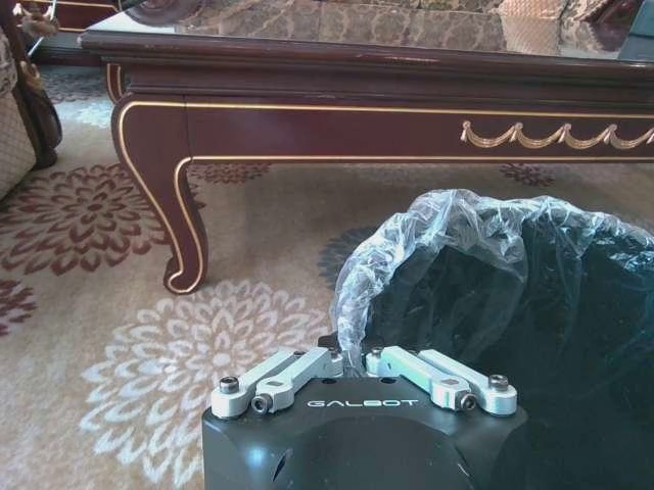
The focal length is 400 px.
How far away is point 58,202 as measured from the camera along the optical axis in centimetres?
113.6

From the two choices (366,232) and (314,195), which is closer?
(366,232)

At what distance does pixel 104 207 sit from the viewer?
1.137 meters

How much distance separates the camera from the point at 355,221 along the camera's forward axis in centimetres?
118.5

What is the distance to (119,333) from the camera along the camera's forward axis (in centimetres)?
77.7

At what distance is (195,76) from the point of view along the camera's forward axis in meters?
0.626

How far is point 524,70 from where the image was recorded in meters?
0.691

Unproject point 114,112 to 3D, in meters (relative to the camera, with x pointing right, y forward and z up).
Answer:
(-0.344, 0.642, 0.221)

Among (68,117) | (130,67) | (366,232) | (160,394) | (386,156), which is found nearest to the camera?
(130,67)

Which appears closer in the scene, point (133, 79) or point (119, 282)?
point (133, 79)

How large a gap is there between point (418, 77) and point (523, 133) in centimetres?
26.9

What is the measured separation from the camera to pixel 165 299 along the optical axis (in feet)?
2.828

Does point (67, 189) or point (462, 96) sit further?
point (67, 189)

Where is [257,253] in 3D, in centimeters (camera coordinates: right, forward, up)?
(-18.2, 102.1, -0.8)

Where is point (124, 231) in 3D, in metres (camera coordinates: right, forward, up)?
(-0.538, 1.053, 0.050)

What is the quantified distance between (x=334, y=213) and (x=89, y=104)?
138.8 centimetres

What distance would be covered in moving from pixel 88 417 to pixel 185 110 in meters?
0.516

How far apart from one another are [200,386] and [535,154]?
2.606 ft

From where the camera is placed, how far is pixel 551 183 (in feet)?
5.015

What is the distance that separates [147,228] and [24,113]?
52.6 centimetres

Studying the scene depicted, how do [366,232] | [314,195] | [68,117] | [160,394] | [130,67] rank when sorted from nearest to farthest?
[130,67] → [160,394] → [366,232] → [314,195] → [68,117]

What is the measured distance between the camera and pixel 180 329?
0.799m

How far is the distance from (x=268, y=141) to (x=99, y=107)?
1.500m
